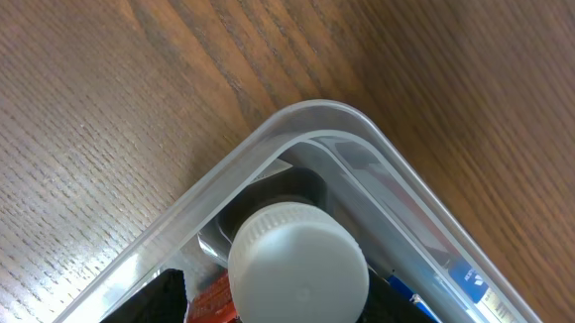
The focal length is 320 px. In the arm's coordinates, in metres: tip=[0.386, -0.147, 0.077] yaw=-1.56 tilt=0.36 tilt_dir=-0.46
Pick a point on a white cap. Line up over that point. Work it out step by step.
White cap: pixel (298, 269)
Going straight down, the gripper lands at: (257, 285)
Error right in the image ≈ 0.004 m
Error up in the image ≈ 0.017 m
Image right, in the arm's axes = (cos(yaw), sin(yaw)) = (cos(-1.56), sin(-1.56)) = (0.011, -1.000)
Image up, in the arm's axes = (-sin(yaw), cos(yaw)) = (1.000, 0.011)
Move = error right × image right + error up × image up = 0.004 × (0.011, -1.000) + 0.017 × (1.000, 0.011) = (0.017, -0.004) m
New position = tip + move = (0.386, -0.147) + (0.017, -0.004) = (0.403, -0.151) m
Distance to move = √(0.017² + (-0.004)²) = 0.017 m
Already lined up (within 0.02 m)? 0.017 < 0.02, so yes
